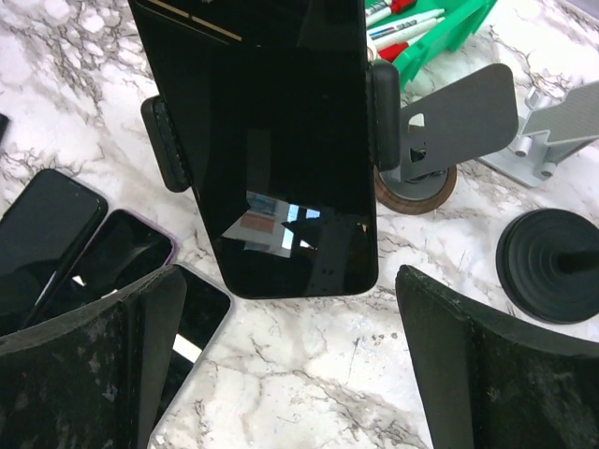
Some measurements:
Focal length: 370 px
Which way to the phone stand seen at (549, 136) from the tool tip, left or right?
Right
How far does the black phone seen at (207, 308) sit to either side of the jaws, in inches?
3.1 inches left
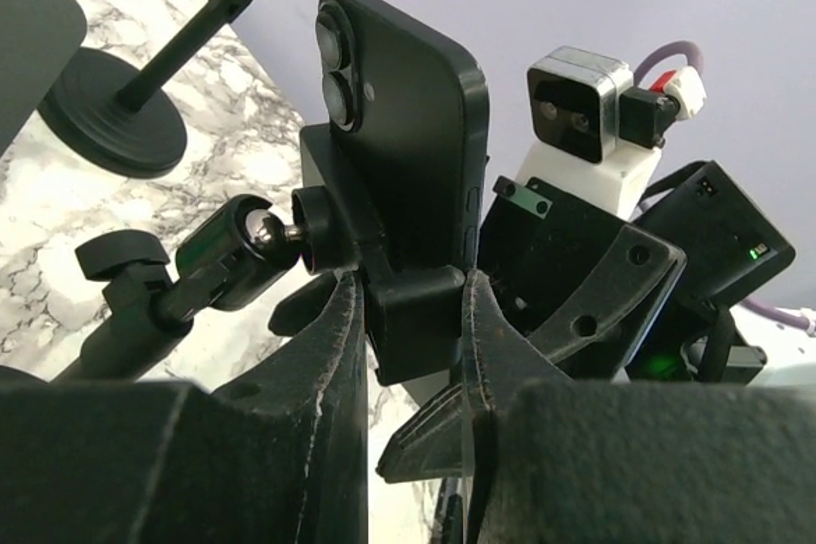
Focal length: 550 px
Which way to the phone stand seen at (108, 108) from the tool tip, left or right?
Left
